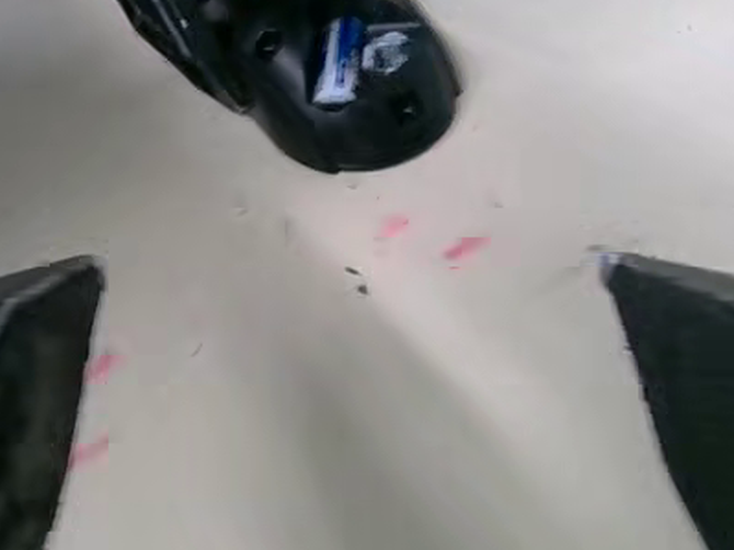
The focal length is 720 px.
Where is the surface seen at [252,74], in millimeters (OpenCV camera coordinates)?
(-34, -59, 207)

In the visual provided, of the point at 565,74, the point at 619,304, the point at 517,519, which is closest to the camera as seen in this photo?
the point at 619,304

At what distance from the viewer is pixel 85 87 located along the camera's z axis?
0.780 feet

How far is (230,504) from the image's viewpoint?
0.147 meters

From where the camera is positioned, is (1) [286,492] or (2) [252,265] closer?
(1) [286,492]

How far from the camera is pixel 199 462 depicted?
0.152m

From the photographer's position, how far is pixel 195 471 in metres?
0.151

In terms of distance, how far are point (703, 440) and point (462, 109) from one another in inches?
5.82

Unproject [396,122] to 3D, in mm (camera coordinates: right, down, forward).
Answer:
(8, -43, 200)

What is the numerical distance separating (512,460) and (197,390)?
0.070 m

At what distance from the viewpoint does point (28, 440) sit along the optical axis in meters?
0.070

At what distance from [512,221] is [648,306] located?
0.092 m

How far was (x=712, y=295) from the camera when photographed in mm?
84

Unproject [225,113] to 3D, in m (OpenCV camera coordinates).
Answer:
(-0.046, -0.052, 0.223)

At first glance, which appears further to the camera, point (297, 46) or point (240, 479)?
point (297, 46)

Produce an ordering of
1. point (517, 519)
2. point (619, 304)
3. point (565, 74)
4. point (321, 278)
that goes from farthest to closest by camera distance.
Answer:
point (565, 74) > point (321, 278) > point (517, 519) > point (619, 304)

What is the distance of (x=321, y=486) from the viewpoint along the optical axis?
148 mm

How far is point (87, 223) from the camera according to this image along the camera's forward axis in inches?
7.82

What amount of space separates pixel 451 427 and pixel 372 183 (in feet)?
0.248

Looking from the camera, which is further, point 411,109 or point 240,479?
point 411,109

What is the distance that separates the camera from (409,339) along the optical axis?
0.550ft

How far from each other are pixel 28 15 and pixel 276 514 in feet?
0.762

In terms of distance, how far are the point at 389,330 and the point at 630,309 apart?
0.244ft
